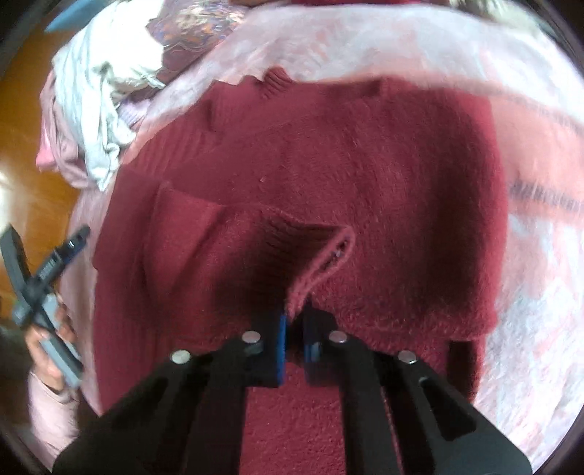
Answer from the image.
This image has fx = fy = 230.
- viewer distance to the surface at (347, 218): 13.8 centimetres.
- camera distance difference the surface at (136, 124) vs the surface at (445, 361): 28.6 centimetres.
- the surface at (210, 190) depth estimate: 19.6 centimetres.
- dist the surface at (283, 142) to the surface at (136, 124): 46.0 centimetres.
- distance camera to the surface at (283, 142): 17.4 centimetres.
